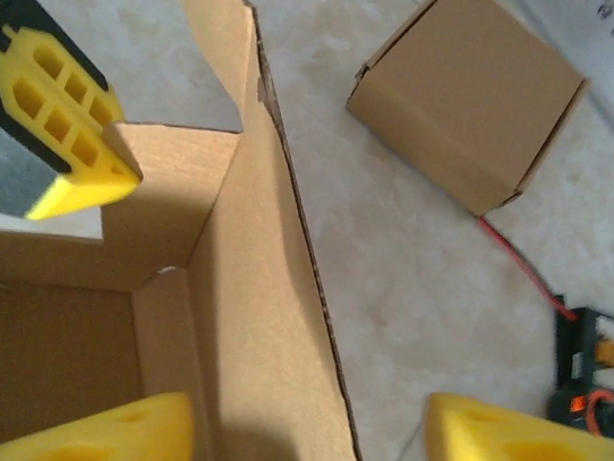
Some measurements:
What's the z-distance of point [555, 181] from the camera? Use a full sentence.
Point [555, 181] sits 43.2 cm from the camera.

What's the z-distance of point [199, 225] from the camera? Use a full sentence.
Point [199, 225] sits 22.5 cm from the camera.

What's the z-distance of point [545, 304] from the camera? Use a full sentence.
Point [545, 304] sits 38.9 cm from the camera.

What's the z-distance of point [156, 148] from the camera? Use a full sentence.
Point [156, 148] sits 16.4 cm from the camera.

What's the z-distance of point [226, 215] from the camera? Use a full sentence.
Point [226, 215] sits 18.6 cm from the camera.

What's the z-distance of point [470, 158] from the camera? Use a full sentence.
Point [470, 158] sits 34.0 cm from the camera.

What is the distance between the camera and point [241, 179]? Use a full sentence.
Along the camera's viewing axis, point [241, 179] is 16.1 cm out.

